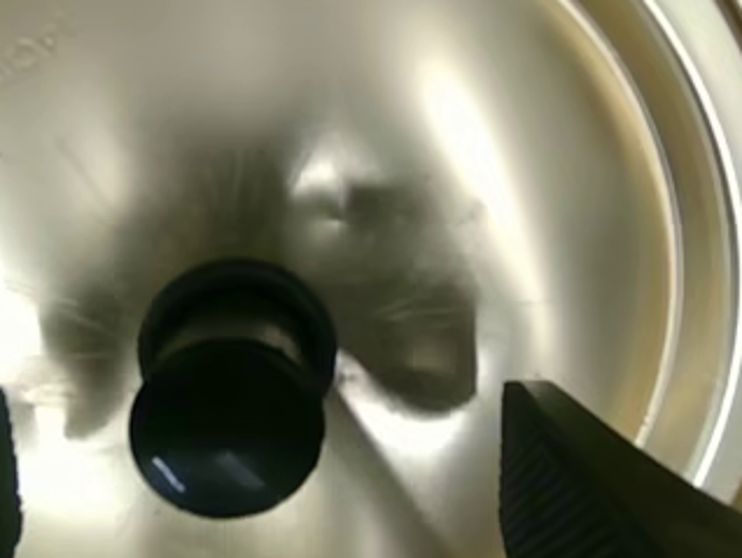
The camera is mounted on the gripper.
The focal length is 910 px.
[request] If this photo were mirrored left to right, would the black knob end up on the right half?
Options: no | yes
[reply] yes
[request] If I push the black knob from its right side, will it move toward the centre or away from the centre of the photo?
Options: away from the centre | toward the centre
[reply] away from the centre
